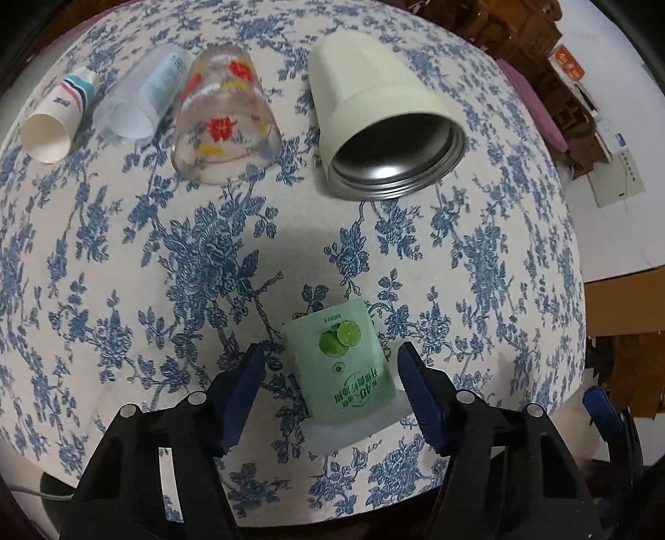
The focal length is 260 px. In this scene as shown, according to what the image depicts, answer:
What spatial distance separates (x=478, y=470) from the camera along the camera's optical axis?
4.3 centimetres

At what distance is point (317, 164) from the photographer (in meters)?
0.175

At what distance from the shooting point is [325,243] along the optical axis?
16.7 centimetres

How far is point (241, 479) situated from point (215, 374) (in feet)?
0.262

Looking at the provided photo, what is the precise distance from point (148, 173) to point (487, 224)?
0.302 metres

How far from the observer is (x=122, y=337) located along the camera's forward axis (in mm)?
121

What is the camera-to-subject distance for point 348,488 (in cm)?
14.4

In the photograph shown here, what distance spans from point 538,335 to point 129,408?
355 millimetres

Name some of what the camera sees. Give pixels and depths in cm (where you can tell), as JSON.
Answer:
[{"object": "clear plastic cup", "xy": [137, 104]}, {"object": "cream steel-lined cup", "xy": [382, 125]}, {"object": "green cup", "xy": [347, 366], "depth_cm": 10.9}, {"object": "striped paper cup", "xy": [56, 119]}, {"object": "printed glass", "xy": [225, 121]}]

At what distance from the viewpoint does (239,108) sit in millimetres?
104

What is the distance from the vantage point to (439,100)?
0.345 ft

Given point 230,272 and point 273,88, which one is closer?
point 230,272

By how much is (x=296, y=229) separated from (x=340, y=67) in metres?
0.114

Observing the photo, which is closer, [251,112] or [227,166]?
[251,112]

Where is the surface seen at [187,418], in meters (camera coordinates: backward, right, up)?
(-0.063, -0.046, -0.043)

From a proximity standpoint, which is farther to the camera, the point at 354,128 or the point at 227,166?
the point at 227,166

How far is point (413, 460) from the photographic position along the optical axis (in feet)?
0.530

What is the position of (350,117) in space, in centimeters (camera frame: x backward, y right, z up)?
(-10.7, 0.9, 8.2)
